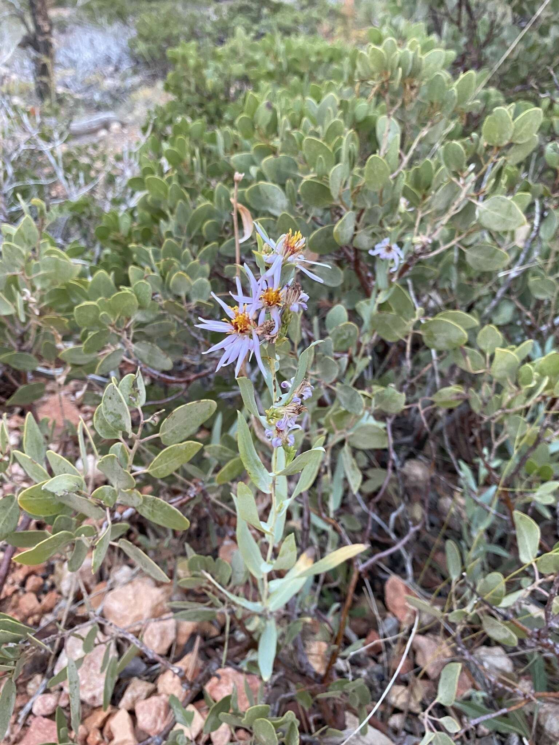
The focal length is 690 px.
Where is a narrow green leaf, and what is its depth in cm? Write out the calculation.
Position in the image: (252, 457)
Endpoints: (237, 412), (265, 493)
Size in pixels = √((265 - 237)² + (493 - 412)²) = 86 px
Real size ≈ 4.0 cm
Distance from the camera = focal length × real size / size in pixels = 690 × 4.0 / 86 = 32.1 cm
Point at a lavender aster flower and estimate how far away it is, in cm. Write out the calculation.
Position in the image: (236, 335)
Endpoints: (212, 292), (265, 377)
Size in pixels = √((265 - 212)² + (377 - 292)²) = 100 px
Real size ≈ 4.2 cm
Distance from the camera = focal length × real size / size in pixels = 690 × 4.2 / 100 = 29.0 cm
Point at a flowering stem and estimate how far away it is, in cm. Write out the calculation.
Position in the image: (271, 514)
Endpoints: (265, 606), (273, 355)
Size in pixels = √((273 - 265)² + (606 - 355)²) = 251 px
Real size ≈ 12.3 cm
Distance from the camera = focal length × real size / size in pixels = 690 × 12.3 / 251 = 33.8 cm
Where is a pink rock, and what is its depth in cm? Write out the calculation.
Position in the image: (86, 668)
Endpoints: (81, 630), (94, 705)
Size in pixels = √((94 - 81)² + (705 - 630)²) = 76 px
Real size ≈ 4.8 cm
Distance from the camera = focal length × real size / size in pixels = 690 × 4.8 / 76 = 43.6 cm
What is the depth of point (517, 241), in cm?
50.6
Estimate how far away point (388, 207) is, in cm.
42.6
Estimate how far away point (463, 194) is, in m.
0.40
